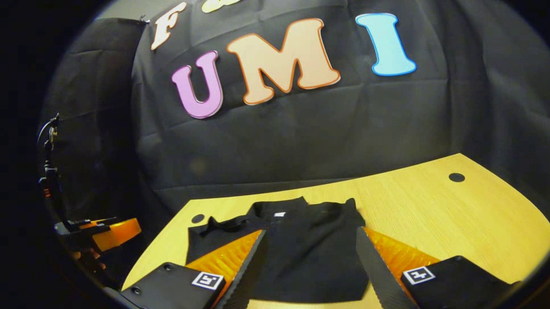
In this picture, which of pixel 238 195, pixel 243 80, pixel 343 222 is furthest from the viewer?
pixel 238 195

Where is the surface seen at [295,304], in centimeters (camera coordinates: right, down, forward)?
(1.9, 26.4, 20.1)

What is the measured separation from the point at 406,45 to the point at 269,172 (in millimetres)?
765

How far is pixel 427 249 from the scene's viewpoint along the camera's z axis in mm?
211

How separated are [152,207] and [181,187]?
1.035 ft

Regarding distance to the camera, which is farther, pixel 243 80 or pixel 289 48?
pixel 243 80

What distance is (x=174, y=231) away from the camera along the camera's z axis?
0.489m

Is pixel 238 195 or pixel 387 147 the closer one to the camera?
pixel 387 147

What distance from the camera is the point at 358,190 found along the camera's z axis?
18.99 inches

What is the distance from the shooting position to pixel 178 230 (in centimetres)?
49.4

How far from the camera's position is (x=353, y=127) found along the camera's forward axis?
59.5 centimetres

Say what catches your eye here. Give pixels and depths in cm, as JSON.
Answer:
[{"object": "garment", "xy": [310, 252], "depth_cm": 29.6}]

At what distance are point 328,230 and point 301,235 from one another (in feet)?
0.188

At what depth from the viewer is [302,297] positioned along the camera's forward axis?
0.685 feet

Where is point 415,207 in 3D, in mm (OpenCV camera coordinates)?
(325, 137, 332)

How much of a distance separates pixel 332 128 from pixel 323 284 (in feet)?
1.762

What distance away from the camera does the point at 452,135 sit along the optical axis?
460 millimetres

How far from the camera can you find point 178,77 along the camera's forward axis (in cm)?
70.9
